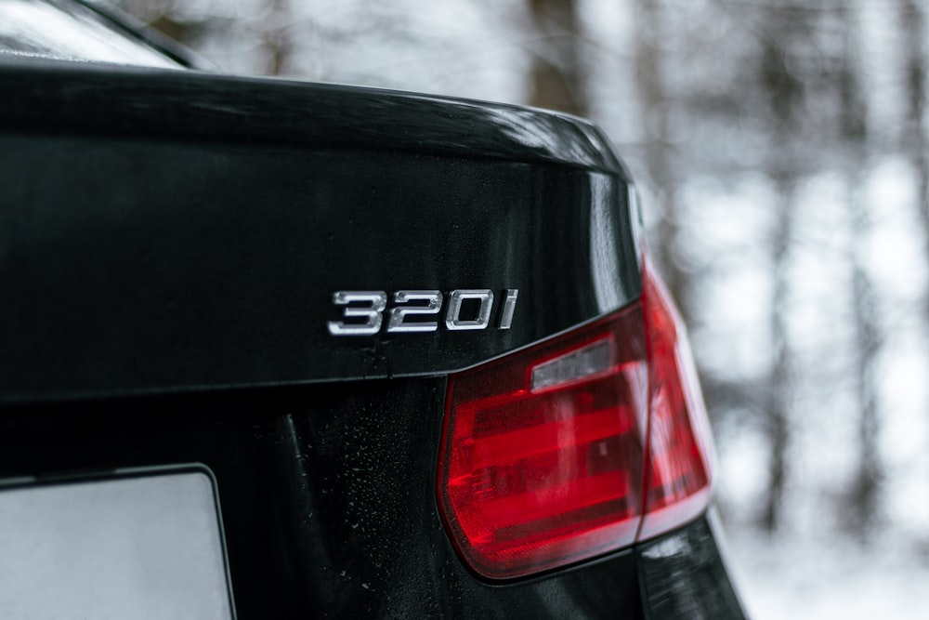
1. What length does the 320i badge at x=419, y=310 have? Answer in centimeters.
12.8
